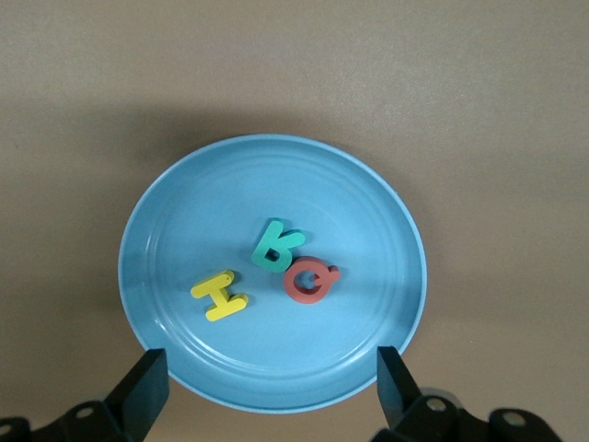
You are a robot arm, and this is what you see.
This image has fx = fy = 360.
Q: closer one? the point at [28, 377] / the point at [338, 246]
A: point at [338, 246]
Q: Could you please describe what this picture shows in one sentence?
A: A blue plate on a plain beige-brown surface holds a yellow letter, a green letter and a red letter, with two black gripper jaws visible at the bottom edge.
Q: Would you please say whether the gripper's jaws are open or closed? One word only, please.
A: Open
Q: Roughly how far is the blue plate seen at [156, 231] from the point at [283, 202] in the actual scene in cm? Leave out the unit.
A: 8.5
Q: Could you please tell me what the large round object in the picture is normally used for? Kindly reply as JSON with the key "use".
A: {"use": "holding or serving food"}
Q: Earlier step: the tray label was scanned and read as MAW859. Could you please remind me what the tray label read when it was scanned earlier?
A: The tray label read MAW859.
